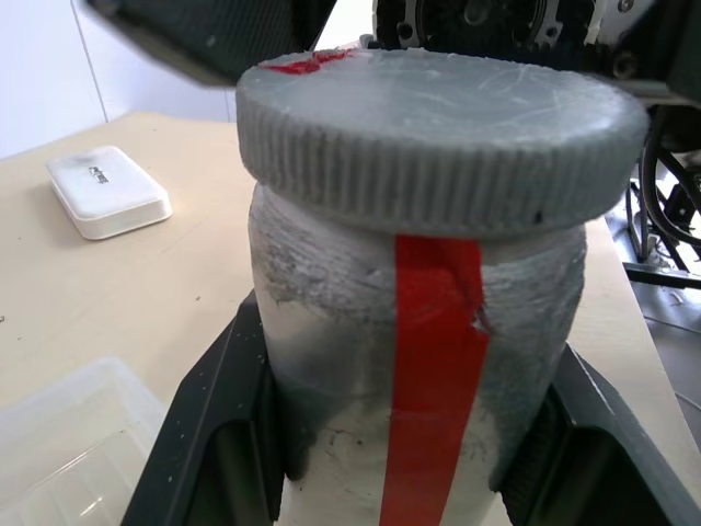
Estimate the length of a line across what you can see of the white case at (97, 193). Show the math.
Actual span ≈ 8.4 cm
Opposite edges: (63, 204), (151, 177)
Apparent span = √((151 - 63)² + (204 - 177)²) = 92 px
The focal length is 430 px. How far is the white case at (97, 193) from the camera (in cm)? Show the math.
Distance from the camera = focal length · actual span / apparent span = 430 · 8.4 / 92 = 39.3 cm
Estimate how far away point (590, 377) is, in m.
0.065
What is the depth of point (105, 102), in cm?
73.4
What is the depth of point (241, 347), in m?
0.068
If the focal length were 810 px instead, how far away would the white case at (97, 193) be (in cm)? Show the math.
Distance from the camera = focal length · actual span / apparent span = 810 · 8.4 / 92 = 74.0 cm
